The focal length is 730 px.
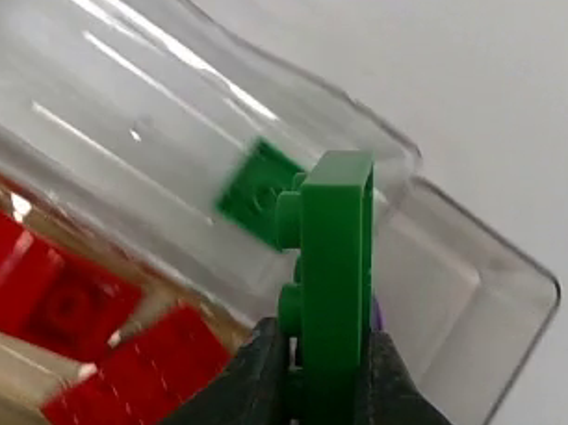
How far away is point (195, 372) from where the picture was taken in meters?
0.268

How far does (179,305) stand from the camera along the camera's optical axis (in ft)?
0.885

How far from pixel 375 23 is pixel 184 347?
0.509 ft

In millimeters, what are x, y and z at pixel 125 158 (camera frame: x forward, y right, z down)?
(289, -60, -20)

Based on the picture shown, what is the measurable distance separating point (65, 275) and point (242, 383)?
14.8 cm

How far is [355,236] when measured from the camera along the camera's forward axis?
0.387 ft

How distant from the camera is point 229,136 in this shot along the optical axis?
297mm

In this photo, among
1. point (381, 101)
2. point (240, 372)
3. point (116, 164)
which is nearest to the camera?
point (240, 372)

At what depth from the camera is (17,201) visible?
0.787ft

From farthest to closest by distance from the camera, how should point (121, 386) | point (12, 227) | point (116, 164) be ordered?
point (116, 164) → point (121, 386) → point (12, 227)

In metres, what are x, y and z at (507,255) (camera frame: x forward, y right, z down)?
(0.322, 0.101, 0.019)

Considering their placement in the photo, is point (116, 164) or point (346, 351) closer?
point (346, 351)

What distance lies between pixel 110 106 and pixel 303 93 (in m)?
0.076

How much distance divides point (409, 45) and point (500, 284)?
4.45 inches

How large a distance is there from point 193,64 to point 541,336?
7.66 inches

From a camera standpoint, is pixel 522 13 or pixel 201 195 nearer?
pixel 201 195

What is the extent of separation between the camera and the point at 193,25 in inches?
11.58

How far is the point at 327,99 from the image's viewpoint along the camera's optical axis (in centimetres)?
30.5

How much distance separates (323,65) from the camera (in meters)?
0.305

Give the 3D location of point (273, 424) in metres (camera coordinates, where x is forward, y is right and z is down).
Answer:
(0.101, -0.001, 0.030)

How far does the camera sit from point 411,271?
0.312 metres

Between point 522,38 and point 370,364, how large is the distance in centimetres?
25.1

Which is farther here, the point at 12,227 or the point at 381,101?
the point at 381,101
